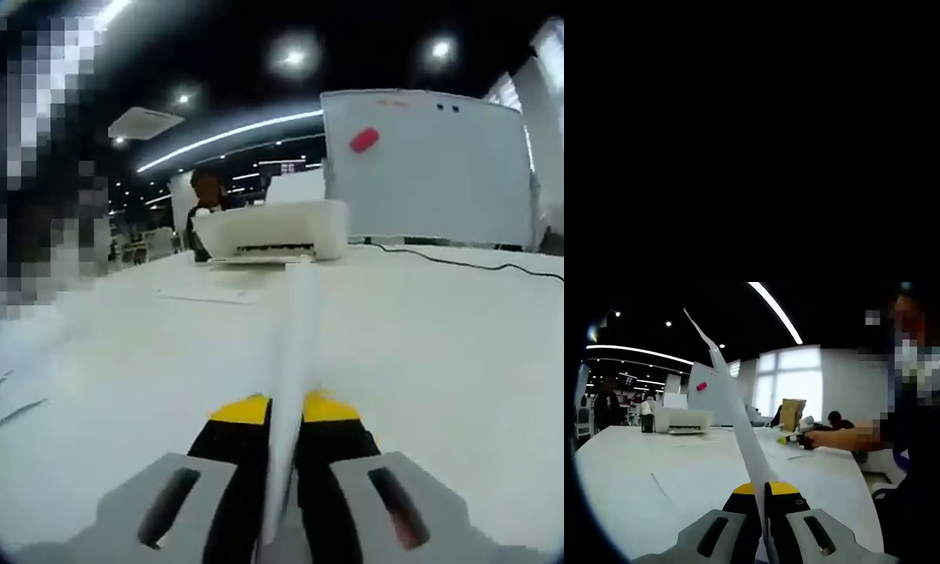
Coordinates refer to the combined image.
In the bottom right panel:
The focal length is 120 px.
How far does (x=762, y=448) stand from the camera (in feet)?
1.801

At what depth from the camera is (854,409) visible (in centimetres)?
186.9

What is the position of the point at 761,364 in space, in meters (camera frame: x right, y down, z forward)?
(-0.025, -1.576, 3.056)

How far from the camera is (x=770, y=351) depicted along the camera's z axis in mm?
2935

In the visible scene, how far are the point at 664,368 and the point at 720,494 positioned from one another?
5.639m

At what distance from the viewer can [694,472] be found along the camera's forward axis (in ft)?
0.745

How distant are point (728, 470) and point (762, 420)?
100.08 inches

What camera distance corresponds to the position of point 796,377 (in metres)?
2.547

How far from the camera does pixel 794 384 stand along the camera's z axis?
2563 millimetres

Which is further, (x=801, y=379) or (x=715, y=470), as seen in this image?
(x=801, y=379)

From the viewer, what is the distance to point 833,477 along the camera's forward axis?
0.256 m

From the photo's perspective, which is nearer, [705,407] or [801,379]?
[705,407]

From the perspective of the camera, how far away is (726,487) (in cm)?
20.0

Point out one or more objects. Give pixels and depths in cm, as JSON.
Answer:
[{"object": "worktop", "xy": [670, 475], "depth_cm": 18.2}]

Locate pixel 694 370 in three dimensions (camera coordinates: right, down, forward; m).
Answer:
(-0.636, -0.492, 0.961)

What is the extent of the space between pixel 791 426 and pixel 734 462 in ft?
4.537

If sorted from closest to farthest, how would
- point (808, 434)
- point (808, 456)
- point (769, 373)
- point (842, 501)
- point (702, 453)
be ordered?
point (842, 501)
point (702, 453)
point (808, 456)
point (808, 434)
point (769, 373)

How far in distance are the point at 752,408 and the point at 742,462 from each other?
235.6 centimetres
